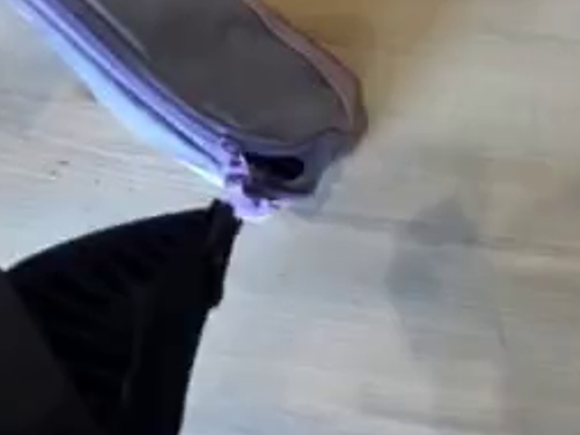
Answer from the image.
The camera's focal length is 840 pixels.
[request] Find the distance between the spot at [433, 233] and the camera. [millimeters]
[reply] 415 millimeters
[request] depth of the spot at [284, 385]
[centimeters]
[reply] 43.5 centimeters
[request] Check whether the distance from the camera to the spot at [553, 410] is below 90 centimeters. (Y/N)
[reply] Y
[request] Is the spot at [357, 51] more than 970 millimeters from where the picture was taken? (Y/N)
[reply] N
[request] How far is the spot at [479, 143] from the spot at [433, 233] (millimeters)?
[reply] 50 millimeters
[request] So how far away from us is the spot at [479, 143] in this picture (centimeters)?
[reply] 41.0 centimeters
